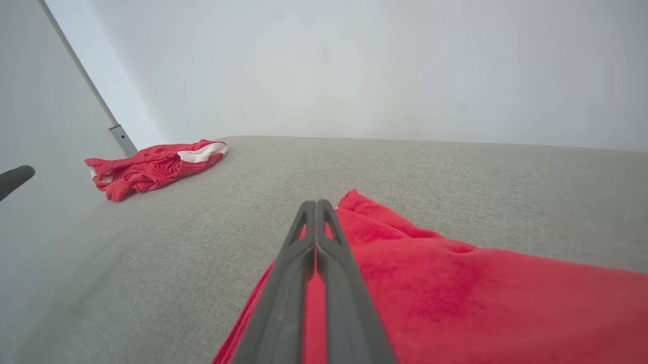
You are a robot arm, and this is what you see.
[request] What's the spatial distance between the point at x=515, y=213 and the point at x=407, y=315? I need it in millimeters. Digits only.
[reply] 143
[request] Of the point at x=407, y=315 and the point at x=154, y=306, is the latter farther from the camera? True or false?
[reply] true
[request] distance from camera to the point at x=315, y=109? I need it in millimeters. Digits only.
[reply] 598
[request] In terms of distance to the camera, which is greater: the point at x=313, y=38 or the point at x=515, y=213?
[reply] point at x=313, y=38
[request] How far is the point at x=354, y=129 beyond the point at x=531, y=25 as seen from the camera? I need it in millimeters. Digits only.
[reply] 234
